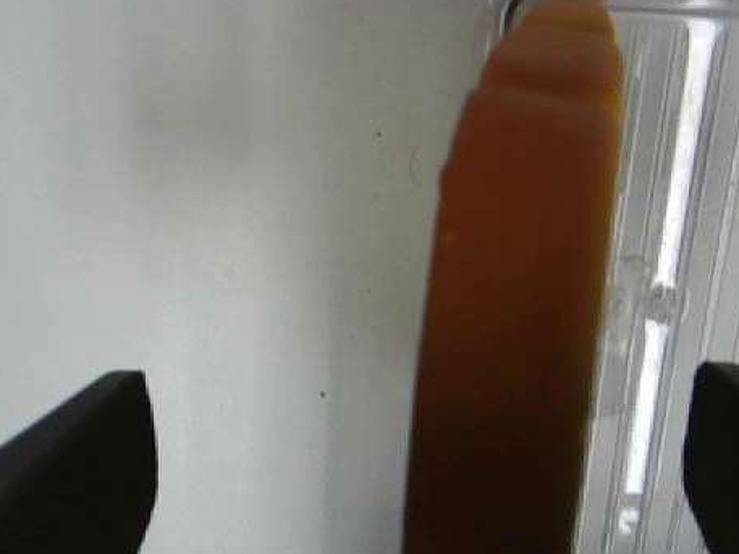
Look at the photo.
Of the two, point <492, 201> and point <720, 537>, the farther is point <720, 537>.
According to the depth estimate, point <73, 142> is 19.8 cm from the camera.
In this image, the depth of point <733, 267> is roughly 22.7 cm.
